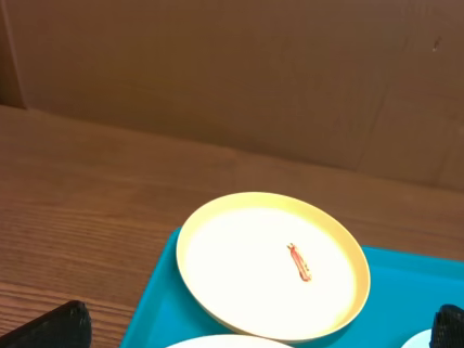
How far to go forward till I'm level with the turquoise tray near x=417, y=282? 23.0cm
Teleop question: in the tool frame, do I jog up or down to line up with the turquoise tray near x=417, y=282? down
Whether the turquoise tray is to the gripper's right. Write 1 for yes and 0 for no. 1
